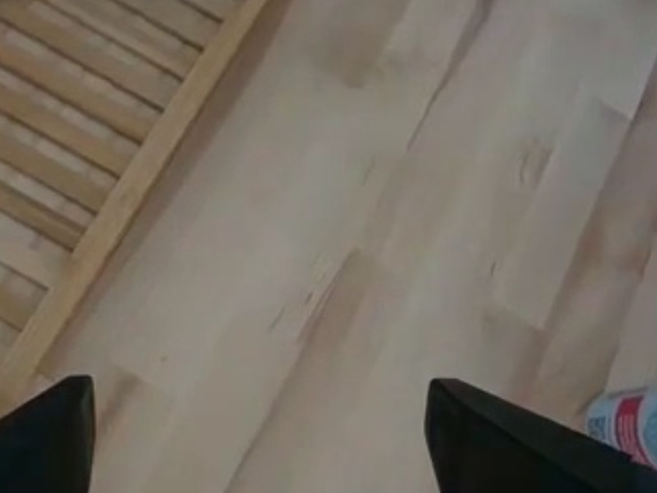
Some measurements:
Query: Is it the case that the surface at column 207, row 152 is closer to the camera than the surface at column 584, row 154?
1: Yes
2: No
Result: 1
Query: How long would a straight line from the surface at column 496, row 23 to the surface at column 76, row 295 be?
1: 37.0 cm
2: 19.3 cm
Result: 1
Query: What's the distance to the surface at column 50, row 154 from the camera position?
1: 67.3 cm
2: 21.2 cm
3: 37.7 cm
Result: 3
Query: Tell me which of the surface at column 193, row 172 and the surface at column 76, row 295 sits nearer to the lens.
1: the surface at column 193, row 172
2: the surface at column 76, row 295
Result: 2
